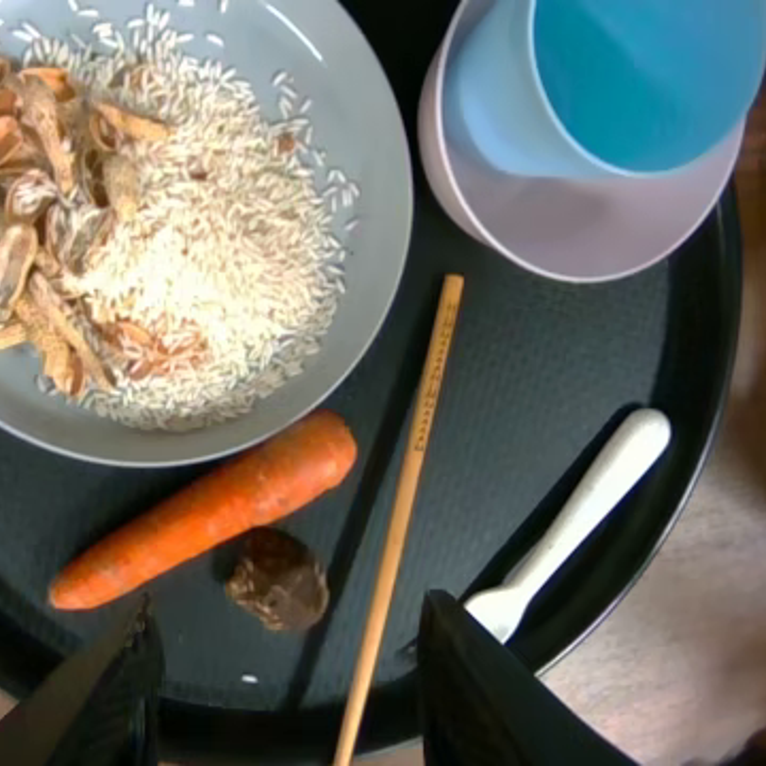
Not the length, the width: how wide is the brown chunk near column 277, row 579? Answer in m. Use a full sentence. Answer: Side to side, the width of the brown chunk near column 277, row 579 is about 0.042m.
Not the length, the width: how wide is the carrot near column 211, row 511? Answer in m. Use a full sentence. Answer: Side to side, the width of the carrot near column 211, row 511 is about 0.026m.
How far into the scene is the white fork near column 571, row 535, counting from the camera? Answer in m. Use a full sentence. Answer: From the lens, the white fork near column 571, row 535 is about 0.311m away.
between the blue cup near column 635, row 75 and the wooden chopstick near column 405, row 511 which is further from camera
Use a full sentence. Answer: Ranking the blue cup near column 635, row 75 and the wooden chopstick near column 405, row 511 by depth, the farther comes out as the wooden chopstick.
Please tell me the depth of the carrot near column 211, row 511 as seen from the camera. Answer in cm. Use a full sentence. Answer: Measured from the camera, the carrot near column 211, row 511 is 25.7cm away.
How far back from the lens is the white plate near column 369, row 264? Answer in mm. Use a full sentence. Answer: In this image, the depth of the white plate near column 369, row 264 is roughly 268mm.
